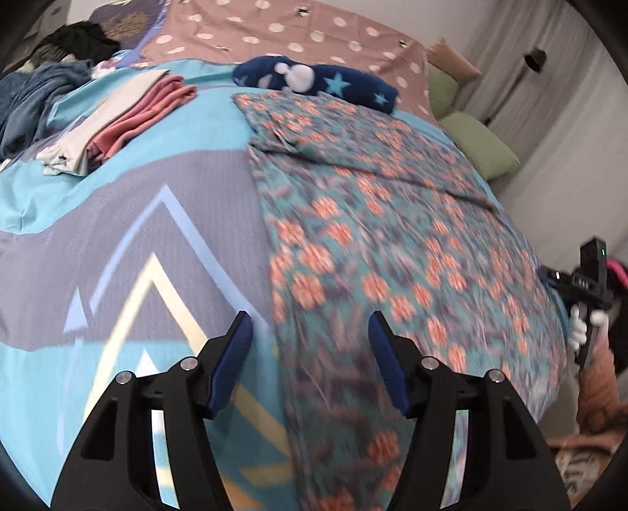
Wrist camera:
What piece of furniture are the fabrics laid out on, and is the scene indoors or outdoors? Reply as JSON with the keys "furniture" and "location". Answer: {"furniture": "bed", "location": "indoors"}
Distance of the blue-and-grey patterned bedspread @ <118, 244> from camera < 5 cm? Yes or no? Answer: No
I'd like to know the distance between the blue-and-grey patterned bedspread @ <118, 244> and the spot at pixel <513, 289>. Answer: About 38.6 cm
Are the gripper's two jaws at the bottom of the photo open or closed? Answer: Open
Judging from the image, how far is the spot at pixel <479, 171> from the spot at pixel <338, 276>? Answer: About 125.2 cm
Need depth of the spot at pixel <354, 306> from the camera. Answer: About 13.6 cm
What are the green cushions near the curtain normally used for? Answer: They are normally used for resting or leaning on comfortably.
